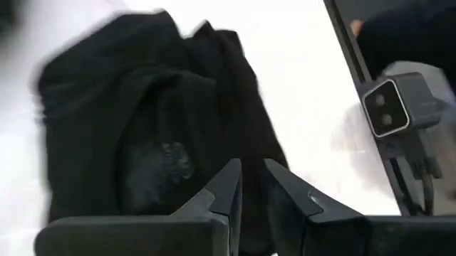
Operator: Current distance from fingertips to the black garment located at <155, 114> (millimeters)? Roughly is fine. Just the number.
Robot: 133
